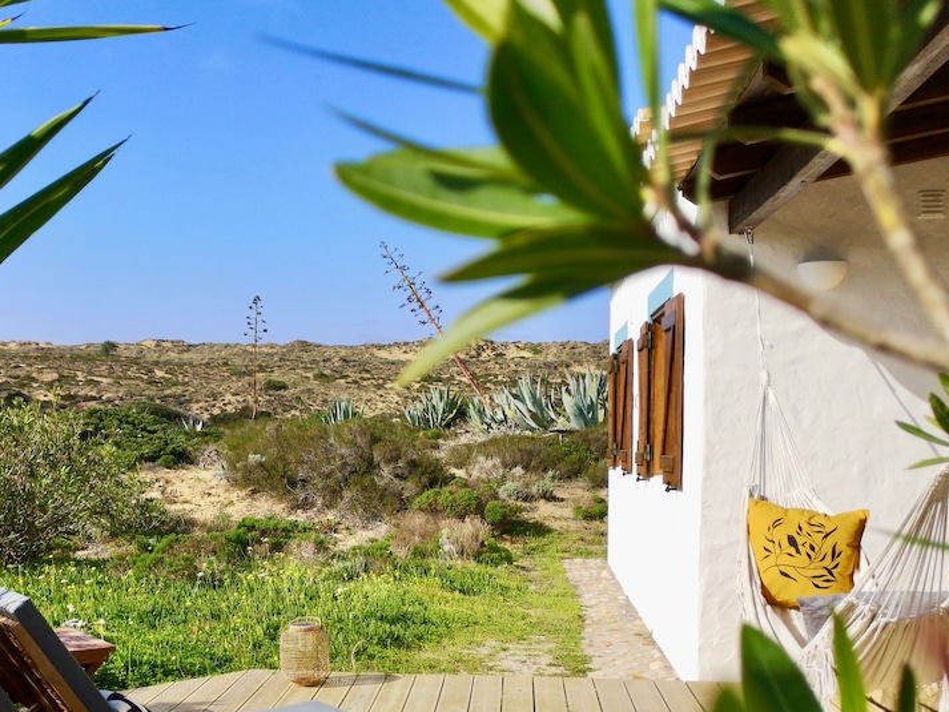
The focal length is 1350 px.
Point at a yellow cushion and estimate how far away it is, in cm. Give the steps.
Pixel: (803, 550)
Endpoints: (752, 546), (860, 555)
Size in pixels = √((860 - 752)² + (555 - 546)²) = 108 px
Actual size ≈ 36.2 cm
Depth = focal length × actual size / size in pixels = 1350 × 36.2 / 108 = 452.5 cm
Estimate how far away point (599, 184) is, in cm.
104.4
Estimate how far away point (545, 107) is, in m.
1.034
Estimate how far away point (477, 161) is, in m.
1.071
